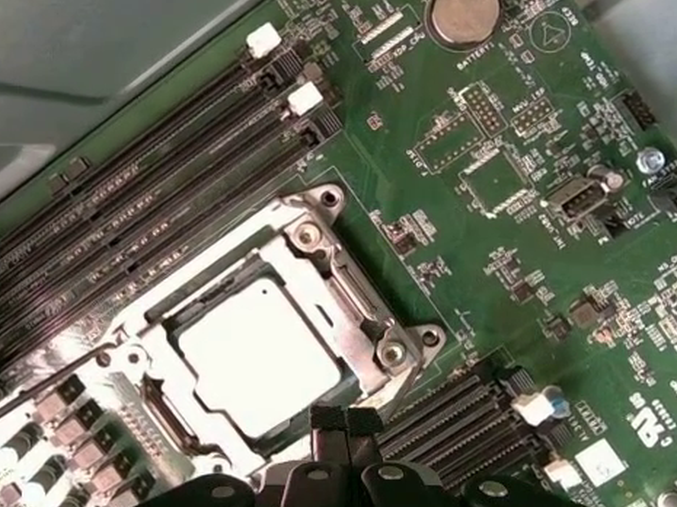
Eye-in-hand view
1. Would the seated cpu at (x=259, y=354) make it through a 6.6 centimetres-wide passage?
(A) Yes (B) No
A
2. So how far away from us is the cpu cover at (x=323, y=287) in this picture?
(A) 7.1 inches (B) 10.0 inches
A
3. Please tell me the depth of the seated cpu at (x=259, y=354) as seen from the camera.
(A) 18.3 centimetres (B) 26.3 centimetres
A
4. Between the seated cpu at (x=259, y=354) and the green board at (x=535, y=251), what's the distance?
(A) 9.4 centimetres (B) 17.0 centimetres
A
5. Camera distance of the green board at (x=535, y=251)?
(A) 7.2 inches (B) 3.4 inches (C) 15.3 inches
A
